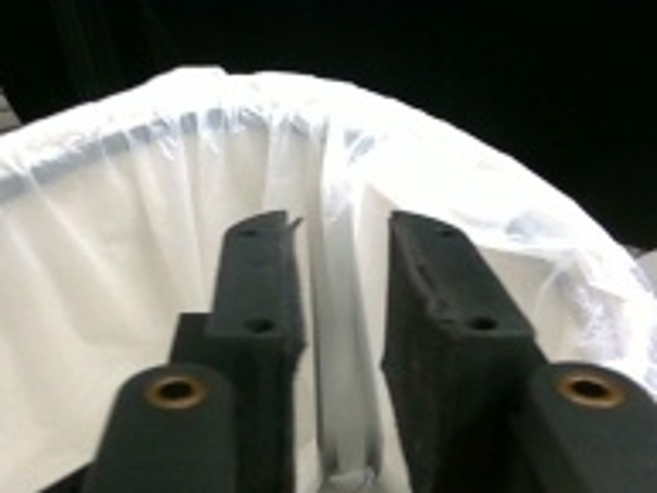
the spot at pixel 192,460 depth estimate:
6 centimeters.
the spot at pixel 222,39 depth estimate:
135 centimeters.
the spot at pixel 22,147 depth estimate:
22 centimeters.
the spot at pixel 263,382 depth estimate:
8 centimeters.
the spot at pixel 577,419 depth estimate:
7 centimeters.
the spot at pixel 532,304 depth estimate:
18 centimeters.
